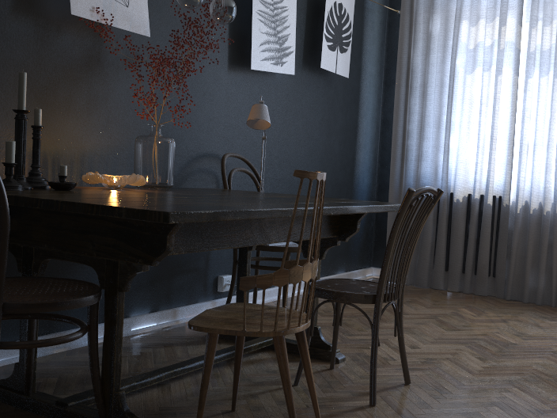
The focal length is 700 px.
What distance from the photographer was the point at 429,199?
2.65 meters

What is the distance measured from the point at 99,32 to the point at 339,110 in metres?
2.28

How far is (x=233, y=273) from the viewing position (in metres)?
3.79

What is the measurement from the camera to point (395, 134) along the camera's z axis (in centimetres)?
543

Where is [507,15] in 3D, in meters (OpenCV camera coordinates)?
(1.65, -1.39, 4.98)

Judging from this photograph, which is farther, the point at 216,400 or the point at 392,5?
the point at 392,5

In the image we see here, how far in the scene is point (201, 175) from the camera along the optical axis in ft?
12.7

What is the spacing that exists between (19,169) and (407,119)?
349cm

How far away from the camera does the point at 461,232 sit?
16.9ft

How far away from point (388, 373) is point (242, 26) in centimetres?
216

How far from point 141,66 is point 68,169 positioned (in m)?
0.56

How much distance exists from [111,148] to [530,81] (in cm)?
302

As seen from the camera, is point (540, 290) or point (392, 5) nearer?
point (540, 290)

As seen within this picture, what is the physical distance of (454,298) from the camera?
16.2ft

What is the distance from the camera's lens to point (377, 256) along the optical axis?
574 centimetres

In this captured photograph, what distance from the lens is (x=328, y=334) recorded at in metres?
3.66

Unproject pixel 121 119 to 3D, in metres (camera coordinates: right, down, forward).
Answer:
(-0.73, -0.42, 3.34)

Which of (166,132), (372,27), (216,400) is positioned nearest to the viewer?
(216,400)

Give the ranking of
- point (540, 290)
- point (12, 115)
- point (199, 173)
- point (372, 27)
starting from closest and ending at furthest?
point (12, 115) → point (199, 173) → point (540, 290) → point (372, 27)

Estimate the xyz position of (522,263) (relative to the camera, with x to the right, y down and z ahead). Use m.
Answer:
(1.74, 0.39, 4.92)

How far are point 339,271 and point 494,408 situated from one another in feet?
9.06

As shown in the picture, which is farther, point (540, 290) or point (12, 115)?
point (540, 290)

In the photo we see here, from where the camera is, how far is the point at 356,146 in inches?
212
